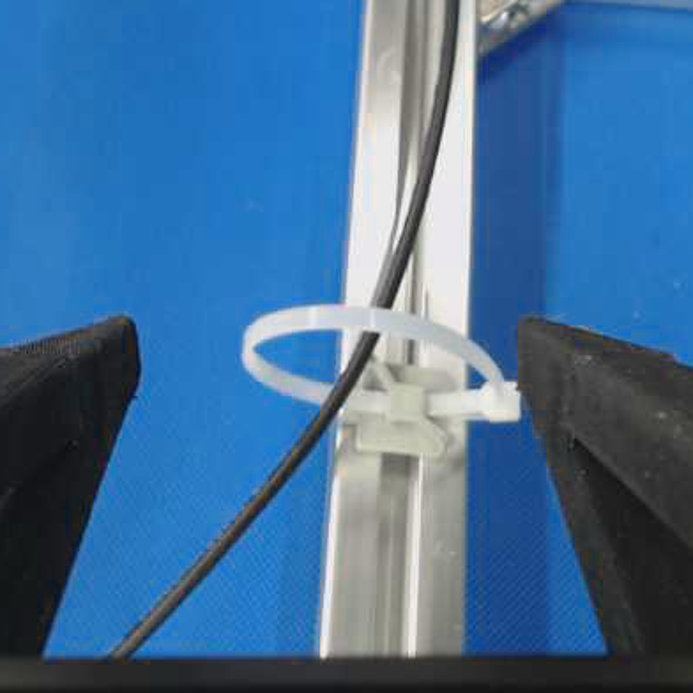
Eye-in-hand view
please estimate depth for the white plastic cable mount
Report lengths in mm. 239mm.
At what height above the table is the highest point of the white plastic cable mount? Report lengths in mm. 78mm.
